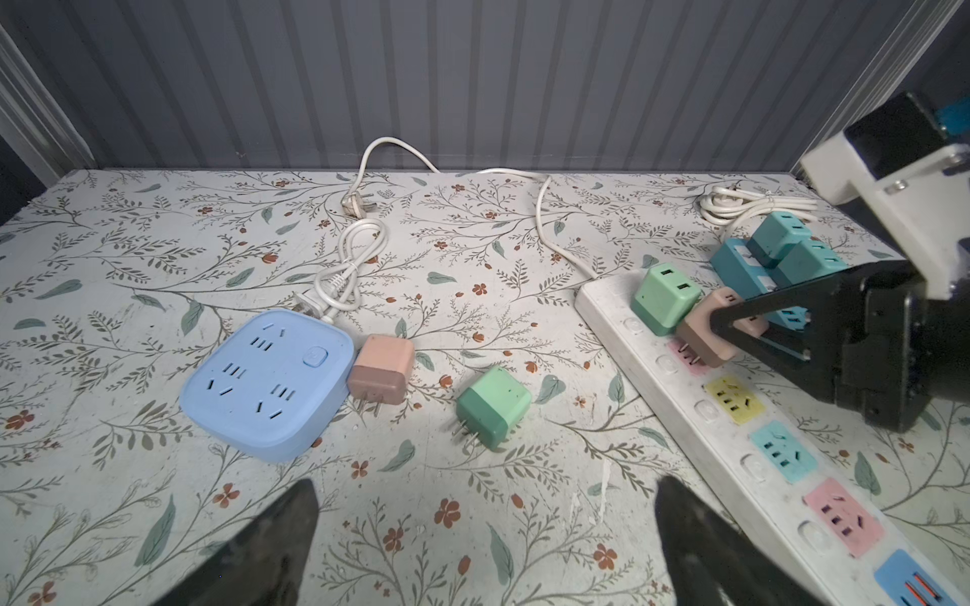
To put the loose green plug at pixel (491, 407) where the blue square socket block at pixel (269, 380) is, should it go right or left in the photo? Answer: left
Which way should the gripper move sideways to line up with the loose pink plug at pixel (380, 367), left or right? Answer: left
